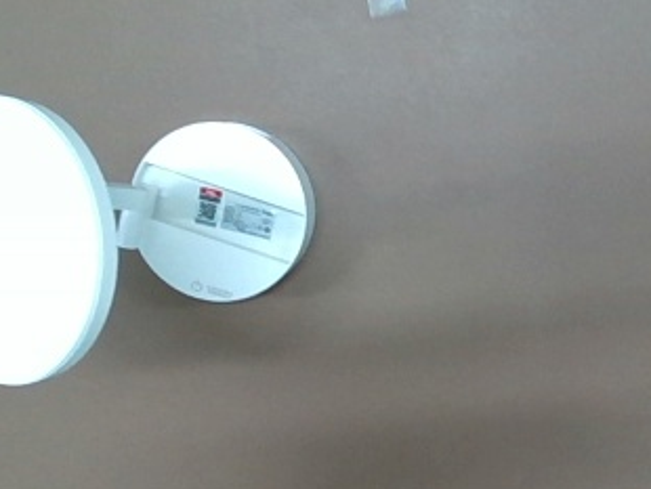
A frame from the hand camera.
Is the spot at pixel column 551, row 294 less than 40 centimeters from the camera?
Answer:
no
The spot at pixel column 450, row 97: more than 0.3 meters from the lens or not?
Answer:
yes
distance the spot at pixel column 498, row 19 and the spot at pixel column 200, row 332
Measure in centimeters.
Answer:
around 29.5 centimeters
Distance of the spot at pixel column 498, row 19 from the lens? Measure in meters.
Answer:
around 0.533 meters
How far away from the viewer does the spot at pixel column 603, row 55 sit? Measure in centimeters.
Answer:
around 52.6 centimeters
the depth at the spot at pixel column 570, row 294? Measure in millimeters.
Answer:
around 546 millimeters
